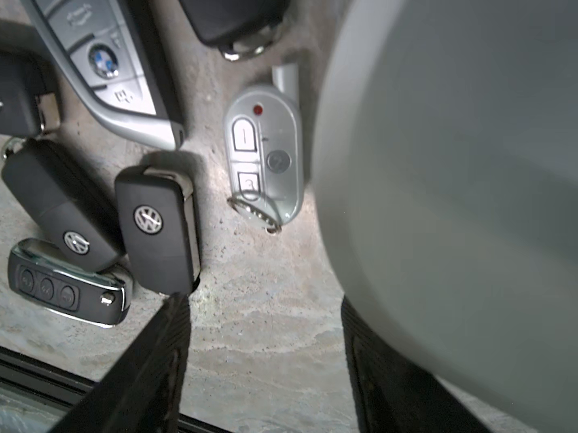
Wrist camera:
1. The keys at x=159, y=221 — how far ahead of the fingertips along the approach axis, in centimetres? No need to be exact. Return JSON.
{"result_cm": 4}
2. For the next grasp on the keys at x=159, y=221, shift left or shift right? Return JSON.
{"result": "left"}
